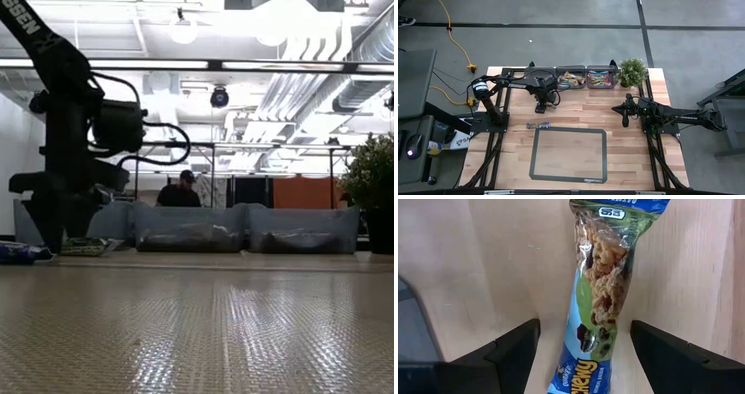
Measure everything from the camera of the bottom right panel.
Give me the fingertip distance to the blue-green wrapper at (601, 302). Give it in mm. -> 29 millimeters
